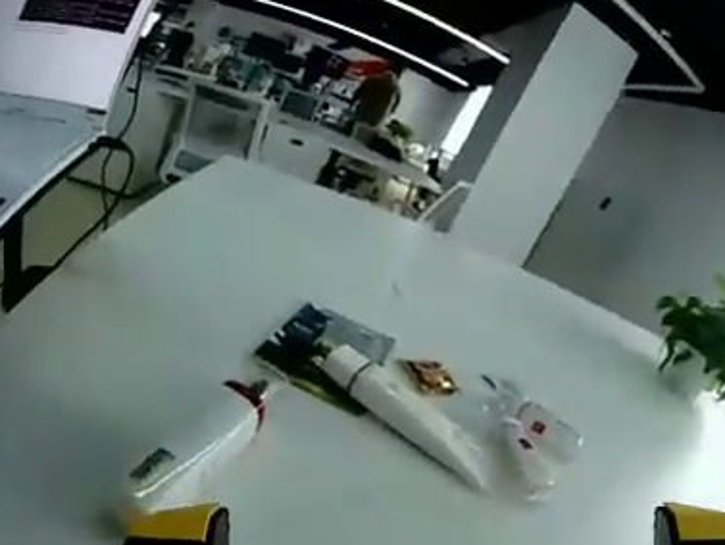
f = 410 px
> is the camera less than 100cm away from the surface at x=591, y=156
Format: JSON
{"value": false}
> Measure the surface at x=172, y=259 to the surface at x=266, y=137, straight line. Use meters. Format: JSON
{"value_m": 2.003}
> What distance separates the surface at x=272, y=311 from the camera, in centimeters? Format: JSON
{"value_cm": 46.2}
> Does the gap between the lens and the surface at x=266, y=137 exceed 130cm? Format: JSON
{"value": true}
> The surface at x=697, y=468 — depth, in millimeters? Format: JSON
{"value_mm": 468}
